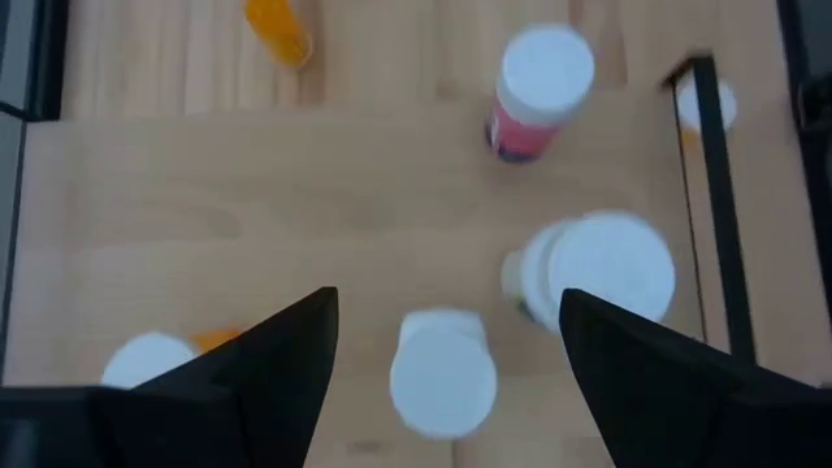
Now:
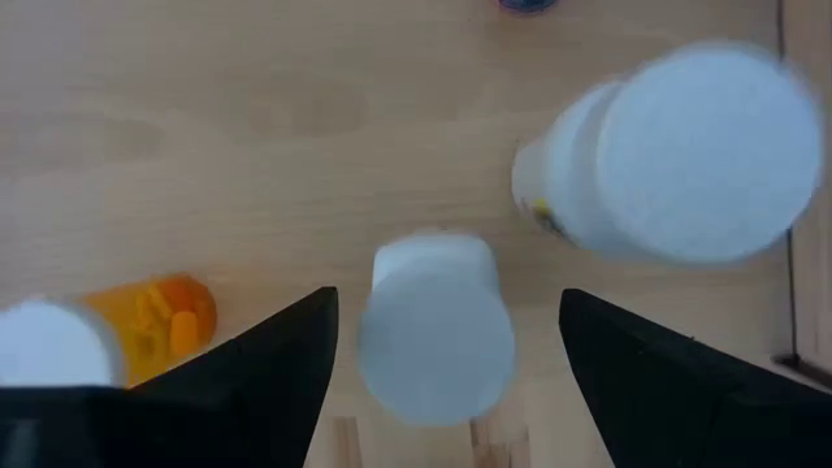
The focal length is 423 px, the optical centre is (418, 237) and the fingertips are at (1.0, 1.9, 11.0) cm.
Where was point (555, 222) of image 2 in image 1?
[529, 312]
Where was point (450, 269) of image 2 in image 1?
[453, 331]
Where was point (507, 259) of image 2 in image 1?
[495, 336]
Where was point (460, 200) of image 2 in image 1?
[463, 289]
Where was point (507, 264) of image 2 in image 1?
[495, 340]
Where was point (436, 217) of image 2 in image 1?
[442, 300]
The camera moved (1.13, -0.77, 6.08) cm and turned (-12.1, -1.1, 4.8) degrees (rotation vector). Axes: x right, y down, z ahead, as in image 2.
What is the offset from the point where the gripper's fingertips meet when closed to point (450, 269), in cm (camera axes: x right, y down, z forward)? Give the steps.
In image 1: (453, 331)
Lens distortion: small
With the camera's turn undone = (453, 331) rotated by (12.1, 1.1, -4.8) degrees = (464, 237)
Parallax in y = 237 - 269 = -32 px
Pixels from centre = 237 - 237 = 0 px
Depth = (focal length * move down - pixels from centre * move ahead) / parallax = (423 * (-0.77) - 0 * 6.08) / (-32) = (-325.71 - 0) / (-32) = -325.71 / (-32) = 10.2 cm
Right of the camera = (x - centre x) * depth / focal length = (450 - 418) * 10.2 / 423 = 0.8 cm
Down from the camera = (y - centre y) * depth / focal length = (269 - 237) * 10.2 / 423 = 0.8 cm
From the fingertips = (right, down, depth) - fingertips = (0.8, 0.8, 10.2) - (1.0, 1.9, 11.0) = (-0.2, -1.1, -0.8) cm
Between the fingers? maybe
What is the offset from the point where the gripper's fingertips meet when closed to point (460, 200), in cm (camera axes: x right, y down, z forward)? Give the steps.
In image 1: (463, 289)
Lens distortion: small, but the parallax is too slight for a reliable depth
Estimated depth ~ 18.1 cm
Right of the camera = (x - centre x) * depth / focal length = (460 - 418) * 18.1 / 423 = 1.8 cm
Down from the camera = (y - centre y) * depth / focal length = (200 - 237) * 18.1 / 423 = -1.6 cm
From the fingertips = (right, down, depth) - fingertips = (1.8, -1.6, 18.1) - (1.0, 1.9, 11.0) = (0.8, -3.5, 7.1) cm
Between the fingers? no
